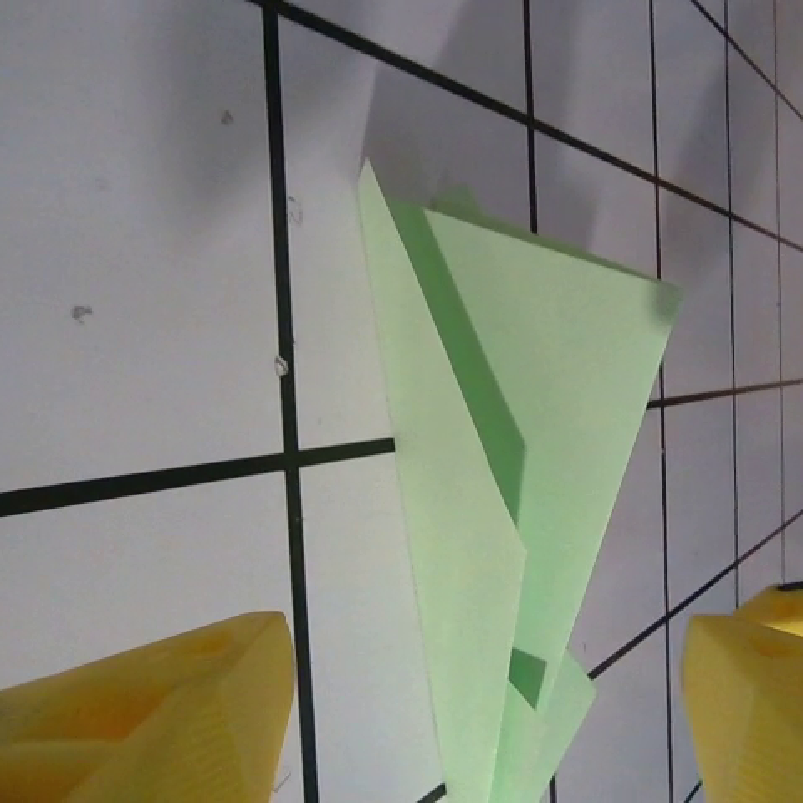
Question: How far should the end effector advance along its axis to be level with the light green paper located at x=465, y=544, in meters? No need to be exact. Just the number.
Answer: 0.06

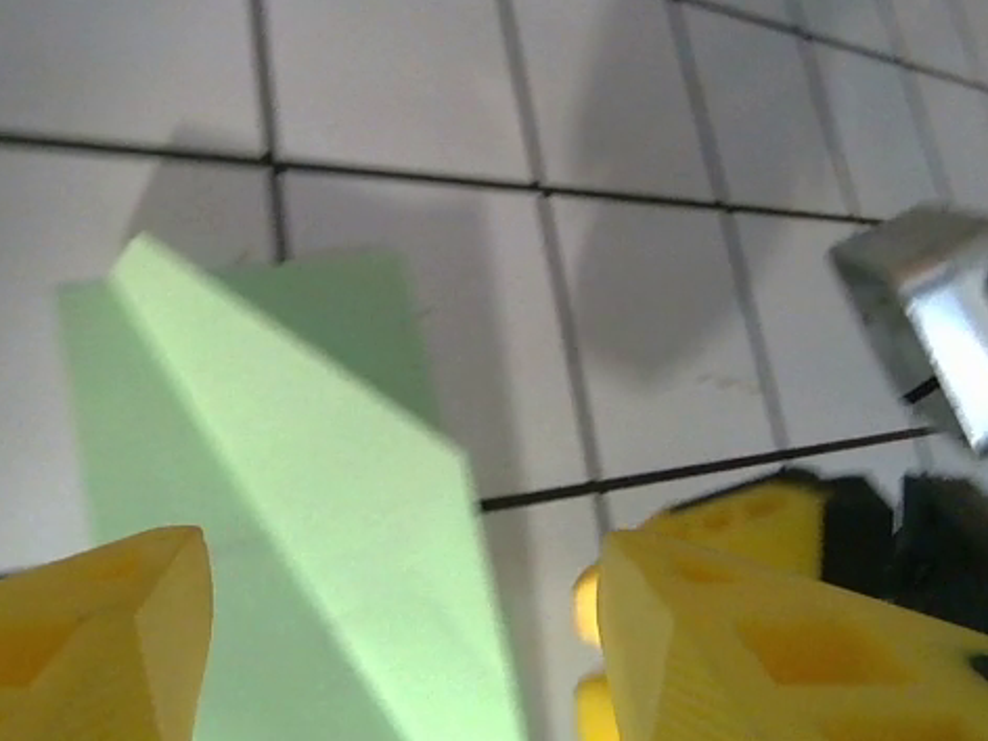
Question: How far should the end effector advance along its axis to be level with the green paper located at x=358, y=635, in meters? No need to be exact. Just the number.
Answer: 0.07

